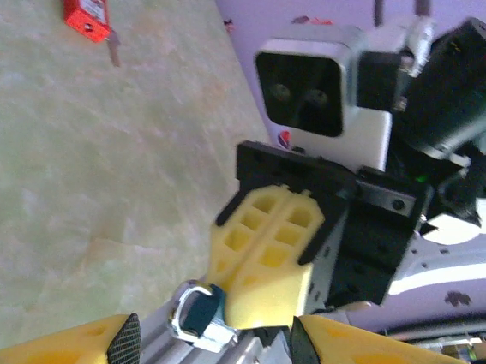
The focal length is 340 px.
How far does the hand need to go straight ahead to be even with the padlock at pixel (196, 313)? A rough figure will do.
2 centimeters
